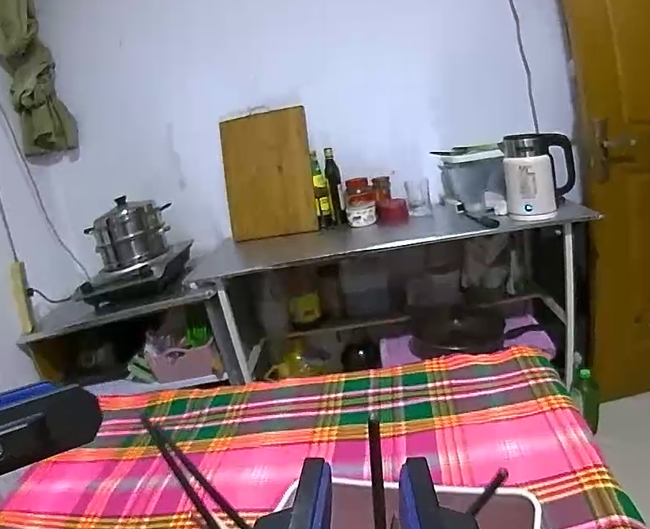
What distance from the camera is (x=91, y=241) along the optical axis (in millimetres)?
1766

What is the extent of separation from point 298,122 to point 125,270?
73.1 cm

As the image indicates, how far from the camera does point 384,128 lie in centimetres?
164.3

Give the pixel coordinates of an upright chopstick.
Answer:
(377, 453)

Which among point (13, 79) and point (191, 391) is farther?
point (13, 79)

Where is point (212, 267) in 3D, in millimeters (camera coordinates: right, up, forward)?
(-335, -4, 1441)

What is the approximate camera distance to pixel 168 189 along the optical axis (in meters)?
1.739

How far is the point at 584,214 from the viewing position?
3.996 ft

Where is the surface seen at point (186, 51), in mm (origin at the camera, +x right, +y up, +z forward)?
(-500, 783, 1608)

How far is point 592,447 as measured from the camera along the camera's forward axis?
40.5cm

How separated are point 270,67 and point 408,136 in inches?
21.03

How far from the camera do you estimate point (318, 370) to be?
171.6cm

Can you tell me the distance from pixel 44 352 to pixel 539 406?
5.057 ft

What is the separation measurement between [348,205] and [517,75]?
773mm

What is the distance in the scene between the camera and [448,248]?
5.398ft

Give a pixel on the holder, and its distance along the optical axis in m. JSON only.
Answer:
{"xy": [512, 518], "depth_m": 0.227}

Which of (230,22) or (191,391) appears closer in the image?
(191,391)

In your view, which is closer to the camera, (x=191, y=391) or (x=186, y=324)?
(x=191, y=391)

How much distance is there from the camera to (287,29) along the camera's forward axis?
1.581 meters
